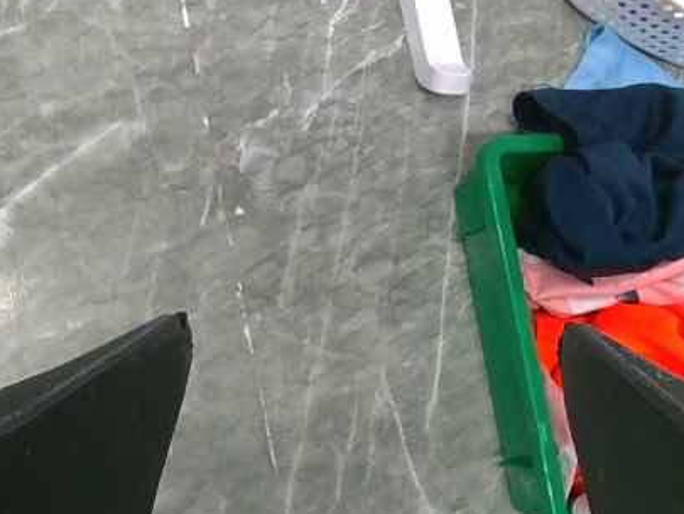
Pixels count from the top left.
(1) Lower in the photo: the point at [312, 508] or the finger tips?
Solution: The point at [312, 508]
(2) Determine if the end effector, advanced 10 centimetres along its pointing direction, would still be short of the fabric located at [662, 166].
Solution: Yes
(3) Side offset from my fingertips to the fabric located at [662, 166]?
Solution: Right: 16.8 centimetres
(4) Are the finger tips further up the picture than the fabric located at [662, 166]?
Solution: No
